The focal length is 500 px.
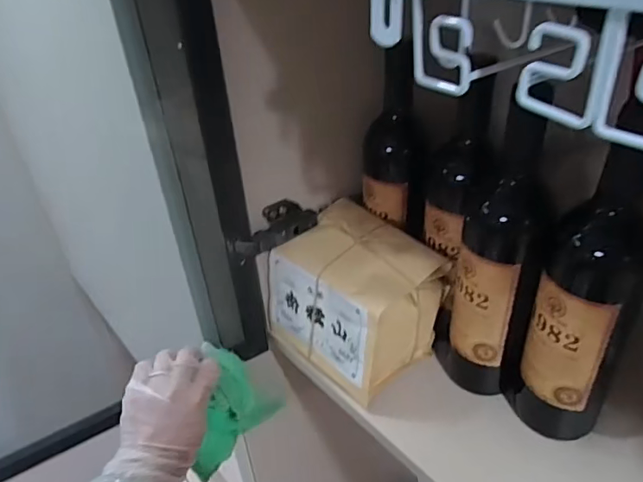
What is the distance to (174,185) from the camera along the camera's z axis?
0.452 metres

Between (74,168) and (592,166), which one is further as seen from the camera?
(74,168)

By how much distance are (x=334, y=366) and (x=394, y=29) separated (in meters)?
0.341

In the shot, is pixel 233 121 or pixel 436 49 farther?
pixel 233 121

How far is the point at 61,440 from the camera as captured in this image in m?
0.492

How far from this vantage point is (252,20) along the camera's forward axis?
409 mm

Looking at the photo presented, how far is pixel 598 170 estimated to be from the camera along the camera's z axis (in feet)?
1.113

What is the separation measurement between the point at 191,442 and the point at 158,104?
0.303 meters

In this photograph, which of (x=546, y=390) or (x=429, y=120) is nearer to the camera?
(x=546, y=390)

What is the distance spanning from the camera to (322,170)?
0.531 meters

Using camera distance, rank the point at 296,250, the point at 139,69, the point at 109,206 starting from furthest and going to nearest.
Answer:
the point at 109,206, the point at 296,250, the point at 139,69

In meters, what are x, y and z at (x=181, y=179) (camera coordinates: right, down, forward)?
(-0.126, -0.055, 0.454)

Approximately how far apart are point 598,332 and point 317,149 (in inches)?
11.92

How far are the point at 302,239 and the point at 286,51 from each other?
18.0 centimetres

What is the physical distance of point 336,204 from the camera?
562mm

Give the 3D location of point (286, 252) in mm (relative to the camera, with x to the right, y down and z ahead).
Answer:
(-35, 12, 512)

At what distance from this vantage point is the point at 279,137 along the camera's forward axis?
1.599 ft

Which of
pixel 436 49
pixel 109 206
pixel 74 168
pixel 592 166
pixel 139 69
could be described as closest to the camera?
pixel 436 49

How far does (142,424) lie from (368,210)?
304 mm

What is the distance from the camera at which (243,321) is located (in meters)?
0.565

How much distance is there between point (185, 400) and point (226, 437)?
0.451ft

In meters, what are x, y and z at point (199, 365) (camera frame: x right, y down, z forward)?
(-0.118, 0.121, 0.494)

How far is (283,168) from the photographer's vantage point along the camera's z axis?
50.8 centimetres
